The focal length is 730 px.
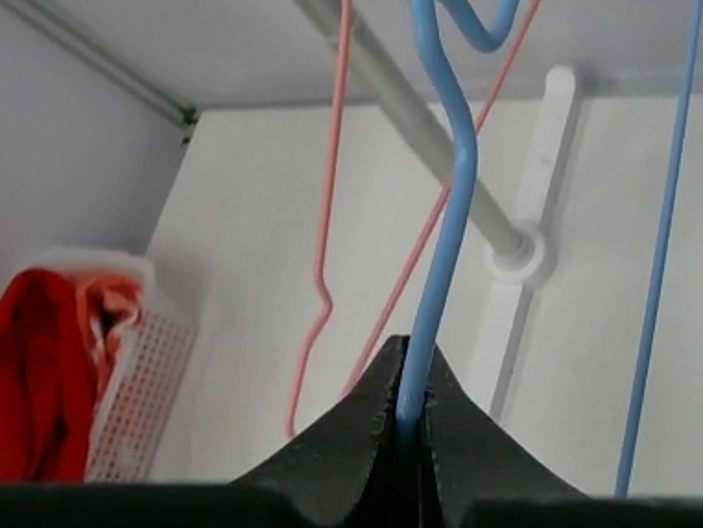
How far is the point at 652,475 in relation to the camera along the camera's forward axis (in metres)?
0.498

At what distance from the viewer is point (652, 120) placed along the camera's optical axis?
1.968 feet

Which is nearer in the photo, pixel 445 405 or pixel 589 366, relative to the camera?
pixel 445 405

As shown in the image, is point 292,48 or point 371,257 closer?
point 371,257

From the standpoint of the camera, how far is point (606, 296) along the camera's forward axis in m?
0.566

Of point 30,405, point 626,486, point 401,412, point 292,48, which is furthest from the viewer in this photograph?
point 292,48

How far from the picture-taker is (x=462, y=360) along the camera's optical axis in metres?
0.620

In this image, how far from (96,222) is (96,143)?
101mm

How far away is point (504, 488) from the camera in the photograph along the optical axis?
0.075 metres

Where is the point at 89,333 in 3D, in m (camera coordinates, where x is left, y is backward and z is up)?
(0.239, -0.691, -0.063)

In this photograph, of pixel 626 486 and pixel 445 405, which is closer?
pixel 445 405

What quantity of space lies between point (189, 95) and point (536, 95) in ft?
1.652

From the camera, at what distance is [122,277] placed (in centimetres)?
70.0

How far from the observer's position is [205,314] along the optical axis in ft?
2.698

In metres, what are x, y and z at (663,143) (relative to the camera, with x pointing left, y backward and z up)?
(-0.264, -0.587, 0.102)

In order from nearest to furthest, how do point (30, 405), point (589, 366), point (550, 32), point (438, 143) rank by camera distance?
point (438, 143)
point (589, 366)
point (550, 32)
point (30, 405)

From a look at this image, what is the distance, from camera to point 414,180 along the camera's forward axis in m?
0.726

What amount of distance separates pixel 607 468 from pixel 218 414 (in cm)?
40.0

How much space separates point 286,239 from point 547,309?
0.316 metres

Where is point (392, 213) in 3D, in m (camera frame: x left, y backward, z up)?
(-0.042, -0.726, 0.051)

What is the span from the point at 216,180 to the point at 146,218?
16.8 cm

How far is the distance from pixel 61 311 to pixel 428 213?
35.1 centimetres

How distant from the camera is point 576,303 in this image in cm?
57.8
